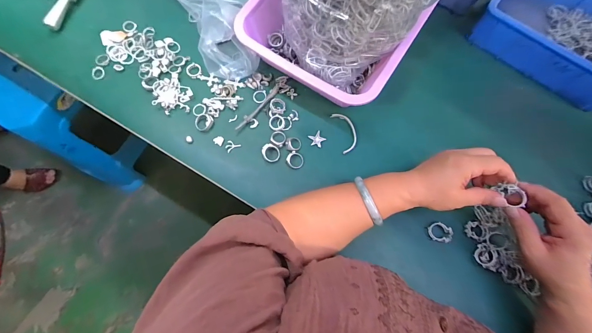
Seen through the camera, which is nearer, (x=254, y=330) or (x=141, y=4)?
(x=254, y=330)

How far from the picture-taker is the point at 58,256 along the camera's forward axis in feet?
3.443

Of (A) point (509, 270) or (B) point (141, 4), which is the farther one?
(B) point (141, 4)

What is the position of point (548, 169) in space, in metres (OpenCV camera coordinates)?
(0.427, 0.006, 0.471)

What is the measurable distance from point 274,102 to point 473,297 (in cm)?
39.9

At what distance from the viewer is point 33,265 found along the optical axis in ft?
3.452

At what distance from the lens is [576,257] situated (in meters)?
0.291

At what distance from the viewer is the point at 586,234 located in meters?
0.284

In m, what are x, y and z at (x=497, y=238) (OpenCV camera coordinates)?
(0.277, 0.099, 0.382)

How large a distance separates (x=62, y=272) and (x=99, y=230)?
0.612 ft

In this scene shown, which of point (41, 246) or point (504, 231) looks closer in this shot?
point (504, 231)

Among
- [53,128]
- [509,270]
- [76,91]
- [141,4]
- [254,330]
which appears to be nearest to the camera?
[254,330]

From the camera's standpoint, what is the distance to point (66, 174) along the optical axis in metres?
1.112

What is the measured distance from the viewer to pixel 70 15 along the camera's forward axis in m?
0.465

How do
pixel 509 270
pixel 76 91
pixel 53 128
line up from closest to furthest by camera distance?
pixel 509 270 < pixel 76 91 < pixel 53 128

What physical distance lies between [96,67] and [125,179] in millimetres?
741

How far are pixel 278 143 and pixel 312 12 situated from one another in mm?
175

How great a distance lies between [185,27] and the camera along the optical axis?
478mm

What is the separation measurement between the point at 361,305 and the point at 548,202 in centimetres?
24.4

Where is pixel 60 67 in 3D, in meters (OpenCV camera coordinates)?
(-0.379, -0.160, 0.447)

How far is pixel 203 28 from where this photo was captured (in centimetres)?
42.5

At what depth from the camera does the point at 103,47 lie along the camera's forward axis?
0.455 m

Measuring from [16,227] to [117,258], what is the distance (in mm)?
401
